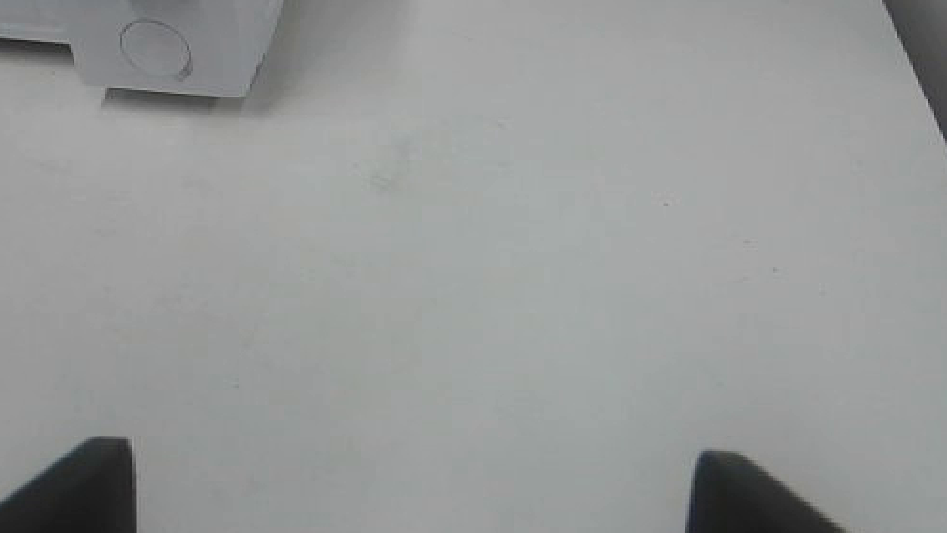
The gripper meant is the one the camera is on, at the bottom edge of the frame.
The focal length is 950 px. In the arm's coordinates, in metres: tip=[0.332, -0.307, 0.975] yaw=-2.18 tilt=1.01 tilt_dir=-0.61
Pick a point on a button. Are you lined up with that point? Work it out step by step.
Button: at (153, 48)
Spot straight below the gripper: below the picture
Error right in the picture ≈ -0.132 m
Error up in the picture ≈ 0.345 m
Picture right, in the arm's axes = (cos(yaw), sin(yaw)) = (cos(-2.18), sin(-2.18)) = (-0.572, -0.820)
Picture up, in the arm's axes = (-sin(yaw), cos(yaw)) = (0.820, -0.572)
Move = error right × picture right + error up × picture up = -0.132 × (-0.572, -0.820) + 0.345 × (0.820, -0.572) = (0.358, -0.089) m
New position = tip + move = (0.332, -0.307) + (0.358, -0.089) = (0.690, -0.396) m
Distance to move = √(0.358² + (-0.089)²) = 0.369 m
Lined up (within 0.02 m)? 0.369 ≥ 0.02, so no
